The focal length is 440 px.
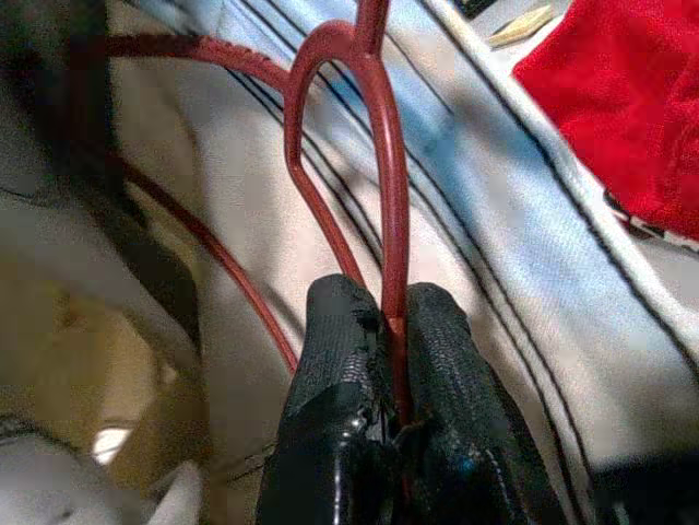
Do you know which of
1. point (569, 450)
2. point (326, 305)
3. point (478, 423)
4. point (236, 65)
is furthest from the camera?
point (236, 65)

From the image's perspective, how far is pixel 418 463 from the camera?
0.206 ft

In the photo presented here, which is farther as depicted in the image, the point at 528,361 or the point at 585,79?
the point at 585,79

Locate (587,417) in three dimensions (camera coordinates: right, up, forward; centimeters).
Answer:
(5.7, -3.8, 10.7)

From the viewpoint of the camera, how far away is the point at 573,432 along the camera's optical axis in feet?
0.361

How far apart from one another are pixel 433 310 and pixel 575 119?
0.713 feet

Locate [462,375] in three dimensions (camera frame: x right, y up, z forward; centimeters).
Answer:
(1.7, -1.7, 6.7)

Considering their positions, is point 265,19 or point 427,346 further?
point 265,19

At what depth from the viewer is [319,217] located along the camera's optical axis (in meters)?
0.131

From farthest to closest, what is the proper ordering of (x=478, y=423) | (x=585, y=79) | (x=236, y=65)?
1. (x=585, y=79)
2. (x=236, y=65)
3. (x=478, y=423)

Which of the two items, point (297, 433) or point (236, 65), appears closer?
point (297, 433)

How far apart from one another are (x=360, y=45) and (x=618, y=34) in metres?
0.231

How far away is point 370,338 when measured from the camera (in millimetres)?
72

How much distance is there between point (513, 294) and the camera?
0.114m

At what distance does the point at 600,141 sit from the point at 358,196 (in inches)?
6.08

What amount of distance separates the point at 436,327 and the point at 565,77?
23.6cm

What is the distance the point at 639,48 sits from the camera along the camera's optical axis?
22.8 centimetres

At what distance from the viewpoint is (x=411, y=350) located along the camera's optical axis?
0.075m

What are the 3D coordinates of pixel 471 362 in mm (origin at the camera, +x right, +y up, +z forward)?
(19, -16, 70)

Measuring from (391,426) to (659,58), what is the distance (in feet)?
0.812

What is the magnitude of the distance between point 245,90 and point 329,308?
0.110m

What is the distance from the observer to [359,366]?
65mm

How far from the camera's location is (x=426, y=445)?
6.2cm
